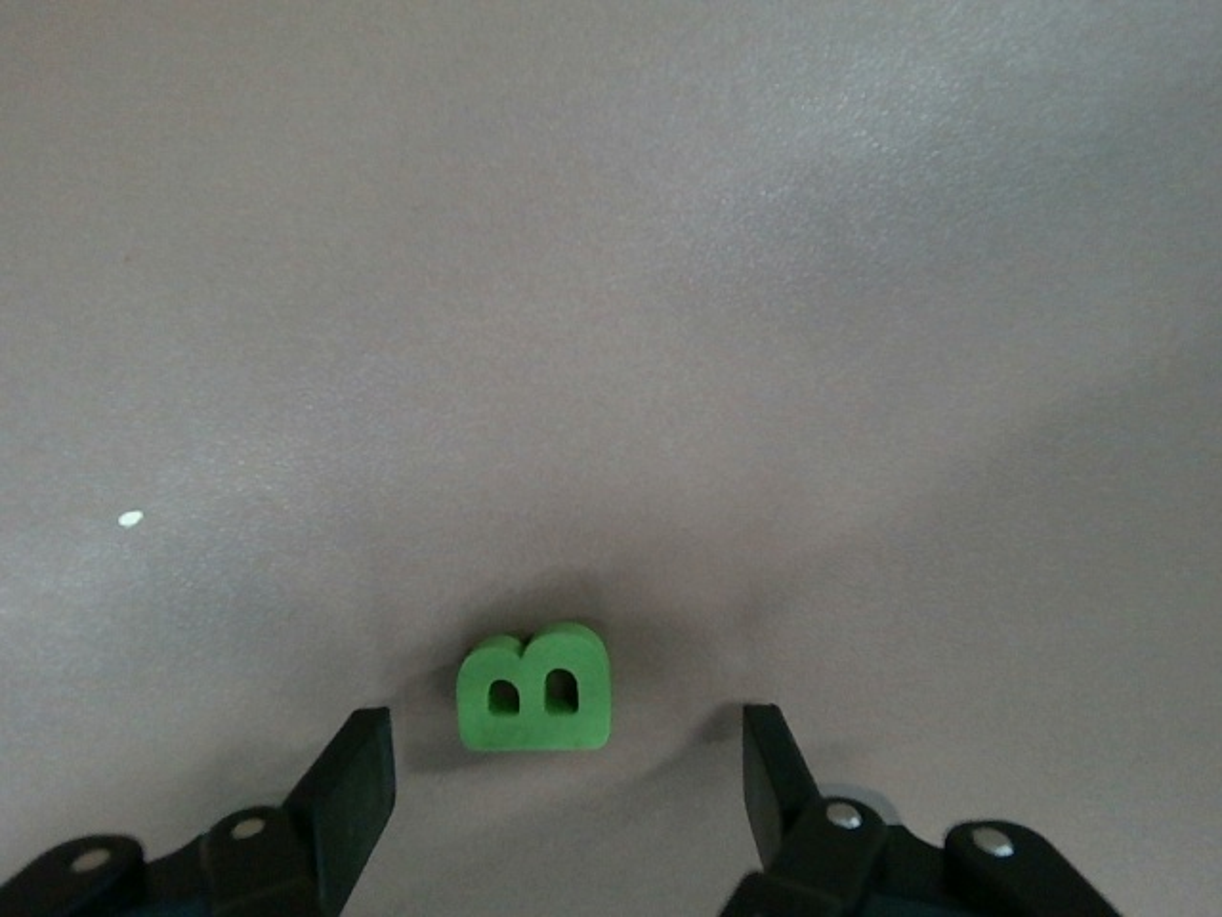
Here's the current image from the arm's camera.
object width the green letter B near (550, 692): 31 millimeters
